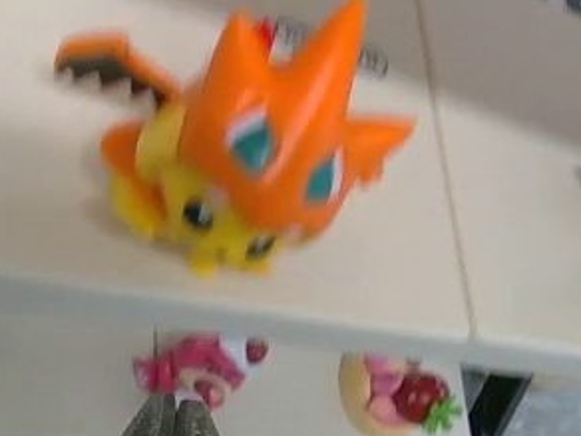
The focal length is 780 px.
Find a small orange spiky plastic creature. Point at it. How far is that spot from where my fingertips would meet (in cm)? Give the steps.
Where the fingertips would meet: pixel (179, 414), depth ~ 14.9 cm
Small orange spiky plastic creature: pixel (249, 156), depth ~ 12.8 cm
Ahead = object depth - fingertip depth = 12.8 - 14.9 = -2.1 cm
Right of the fingertips ~ 1.2 cm
Down from the fingertips ~ -4.5 cm
Straight-line distance = sqrt(ahead**2 + right**2 + down**2) = sqrt((-2.1)**2 + 1.2**2 + (-4.5)**2) = 5.1 cm
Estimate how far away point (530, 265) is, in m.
0.255
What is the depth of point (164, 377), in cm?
38.4
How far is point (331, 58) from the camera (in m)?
0.128
